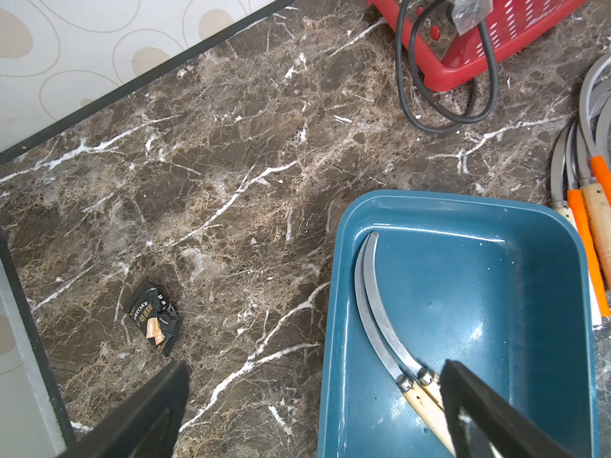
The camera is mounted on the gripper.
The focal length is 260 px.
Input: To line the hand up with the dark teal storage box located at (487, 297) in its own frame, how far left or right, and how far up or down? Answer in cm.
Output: 21.0cm to the right and 12.3cm down
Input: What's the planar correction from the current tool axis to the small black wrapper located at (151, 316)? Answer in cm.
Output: 19.4cm to the left and 13.6cm down
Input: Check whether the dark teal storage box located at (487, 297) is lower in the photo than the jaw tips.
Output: no
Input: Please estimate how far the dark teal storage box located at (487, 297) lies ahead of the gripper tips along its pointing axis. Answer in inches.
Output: 7.1in
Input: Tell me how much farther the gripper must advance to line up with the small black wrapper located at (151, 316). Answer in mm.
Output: 165mm
